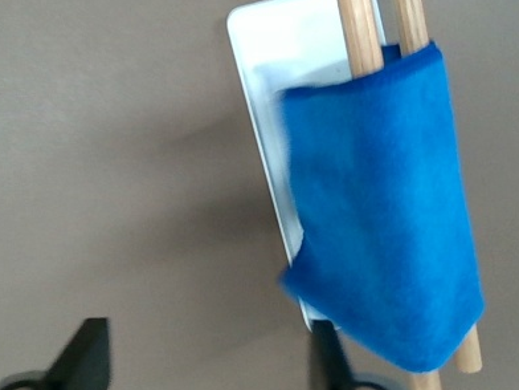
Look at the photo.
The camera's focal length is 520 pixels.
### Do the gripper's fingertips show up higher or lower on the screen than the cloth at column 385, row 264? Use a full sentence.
In the image, the gripper's fingertips appear lower than the cloth at column 385, row 264.

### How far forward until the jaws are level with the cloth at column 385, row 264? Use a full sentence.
The axial distance from the jaws to the cloth at column 385, row 264 is 3.7 inches.

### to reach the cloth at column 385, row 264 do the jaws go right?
Yes

